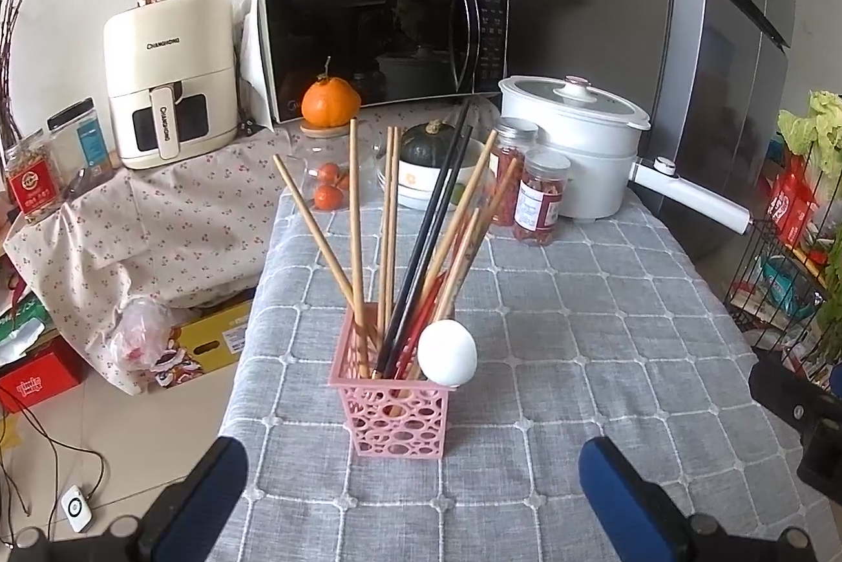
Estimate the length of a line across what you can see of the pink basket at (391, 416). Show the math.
Physical span ≈ 7.3 cm
Edge pixels: (329, 379), (448, 394)
Span in pixels = sqrt((448 - 329)^2 + (394 - 379)^2) = 120 px
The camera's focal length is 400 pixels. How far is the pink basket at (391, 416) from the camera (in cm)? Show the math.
Depth = focal length * physical span / span in pixels = 400 * 7.3 / 120 = 24.3 cm
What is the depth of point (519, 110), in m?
0.472
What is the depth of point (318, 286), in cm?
44.2
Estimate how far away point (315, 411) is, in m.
0.331
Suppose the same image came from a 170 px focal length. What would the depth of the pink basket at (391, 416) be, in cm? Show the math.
Depth = focal length * physical span / span in pixels = 170 * 7.3 / 120 = 10.3 cm
